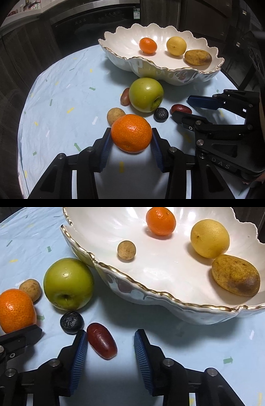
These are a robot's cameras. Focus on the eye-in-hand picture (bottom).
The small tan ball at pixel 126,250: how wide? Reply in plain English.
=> Looks like 2.1 centimeters.
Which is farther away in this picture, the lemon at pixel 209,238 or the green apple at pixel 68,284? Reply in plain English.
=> The lemon is farther.
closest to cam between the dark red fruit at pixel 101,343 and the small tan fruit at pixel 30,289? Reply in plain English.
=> Should be the dark red fruit.
